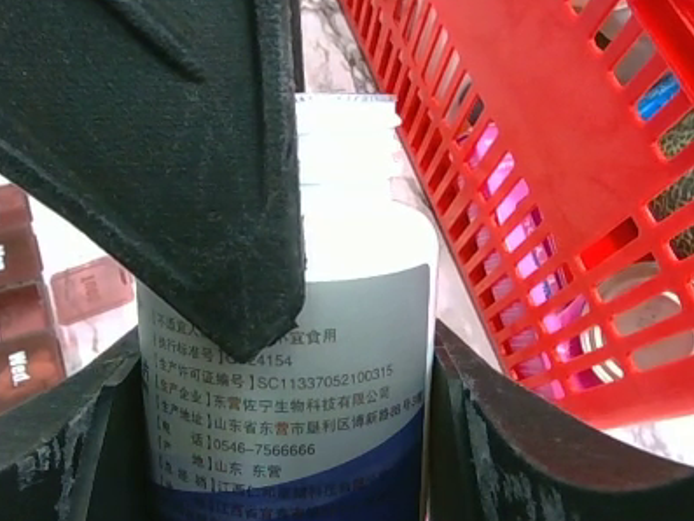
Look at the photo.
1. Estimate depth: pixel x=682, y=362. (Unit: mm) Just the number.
248
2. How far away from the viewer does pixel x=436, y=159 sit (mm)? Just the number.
393
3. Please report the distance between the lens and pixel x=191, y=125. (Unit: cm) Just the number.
8.0
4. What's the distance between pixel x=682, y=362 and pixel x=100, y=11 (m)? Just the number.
0.236
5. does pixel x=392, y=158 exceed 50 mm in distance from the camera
Yes.
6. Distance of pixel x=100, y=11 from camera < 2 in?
No.
